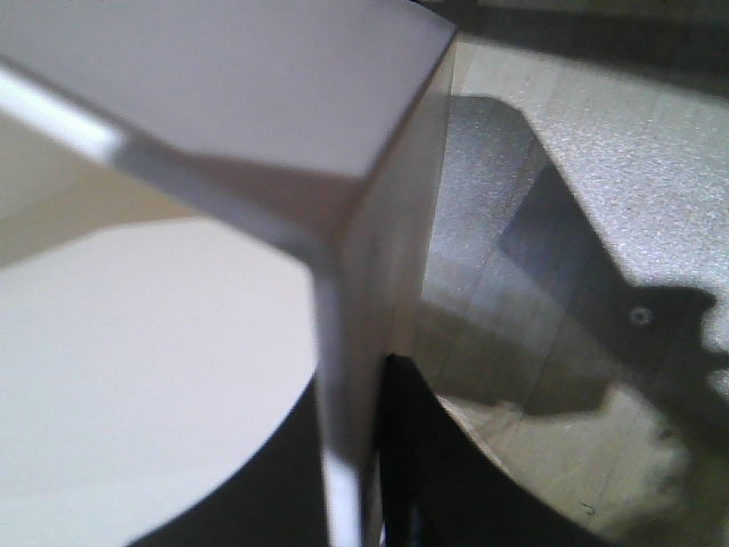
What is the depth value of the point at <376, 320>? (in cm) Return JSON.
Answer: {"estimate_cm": 9.3}
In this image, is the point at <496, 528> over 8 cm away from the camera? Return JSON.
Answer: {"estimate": false}
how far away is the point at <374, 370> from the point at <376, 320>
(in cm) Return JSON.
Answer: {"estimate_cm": 3.4}
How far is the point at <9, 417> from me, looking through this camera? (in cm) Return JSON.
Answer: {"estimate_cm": 24.9}
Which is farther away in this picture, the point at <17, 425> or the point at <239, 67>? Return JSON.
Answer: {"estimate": "point at <17, 425>"}
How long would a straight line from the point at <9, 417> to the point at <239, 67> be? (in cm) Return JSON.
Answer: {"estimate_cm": 21.2}
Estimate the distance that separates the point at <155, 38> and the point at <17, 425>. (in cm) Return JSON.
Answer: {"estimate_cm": 21.0}
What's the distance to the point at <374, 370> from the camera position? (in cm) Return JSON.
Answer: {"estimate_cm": 12.4}
